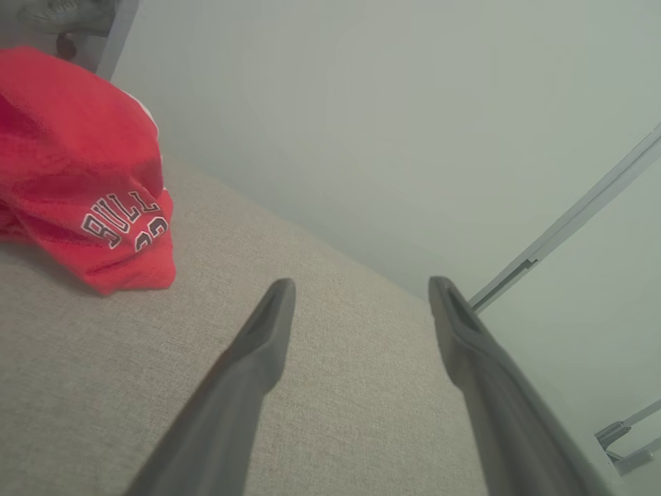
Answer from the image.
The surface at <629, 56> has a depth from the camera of 58.2 cm.
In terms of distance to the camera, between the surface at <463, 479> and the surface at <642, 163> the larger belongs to the surface at <642, 163>.
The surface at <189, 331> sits 23.5 cm from the camera.
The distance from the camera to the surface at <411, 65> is 62.2 cm.
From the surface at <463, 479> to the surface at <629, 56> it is 79.0 cm.
